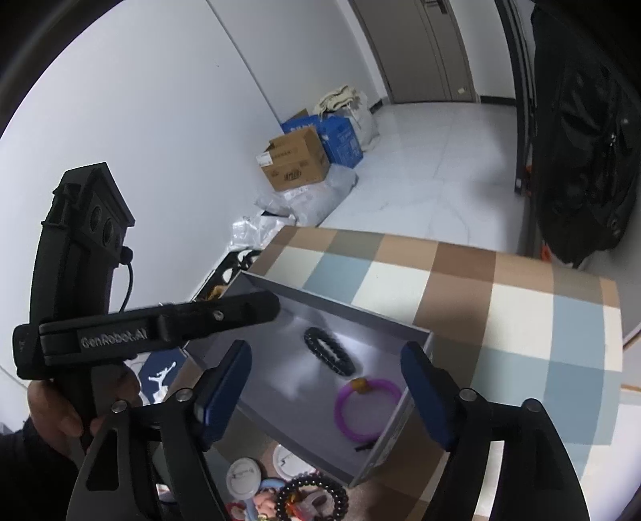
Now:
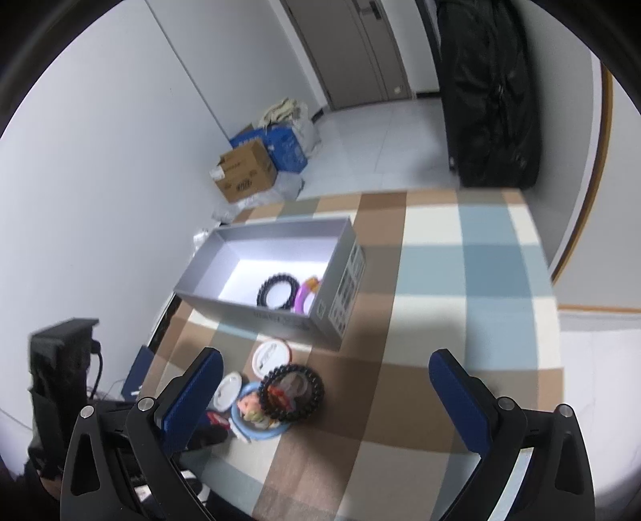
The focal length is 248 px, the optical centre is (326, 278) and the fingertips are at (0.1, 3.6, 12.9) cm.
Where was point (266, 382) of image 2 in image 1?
[285, 494]
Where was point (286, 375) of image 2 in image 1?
[309, 494]
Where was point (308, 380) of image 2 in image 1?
[333, 500]
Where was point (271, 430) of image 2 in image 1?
out of view
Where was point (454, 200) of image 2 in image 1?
[549, 284]
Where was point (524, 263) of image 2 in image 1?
[602, 395]
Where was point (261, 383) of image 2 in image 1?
[280, 491]
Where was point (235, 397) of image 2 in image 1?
[252, 492]
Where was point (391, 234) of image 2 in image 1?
[470, 325]
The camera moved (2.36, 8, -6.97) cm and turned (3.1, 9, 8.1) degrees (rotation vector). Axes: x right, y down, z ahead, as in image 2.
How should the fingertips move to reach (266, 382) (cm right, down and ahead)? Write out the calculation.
Match in image 1: (285, 494)
Lens distortion: too large to triangulate
Depth ≈ 18.4 cm
Right of the camera ≈ -4.9 cm
Down from the camera ≈ 8.4 cm
Offset = (right, down, depth) - fingertips = (-4.9, 8.4, 18.4) - (0.1, 3.6, 12.9) = (-5.0, 4.8, 5.5) cm
Would the fingertips close on that exact spot? no
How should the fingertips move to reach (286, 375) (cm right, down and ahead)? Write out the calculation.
Match in image 1: (309, 494)
Lens distortion: too large to triangulate
Depth ≈ 19.0 cm
Right of the camera ≈ -3.3 cm
Down from the camera ≈ 7.9 cm
Offset = (right, down, depth) - fingertips = (-3.3, 7.9, 19.0) - (0.1, 3.6, 12.9) = (-3.4, 4.3, 6.1) cm
Would the fingertips close on that exact spot? no
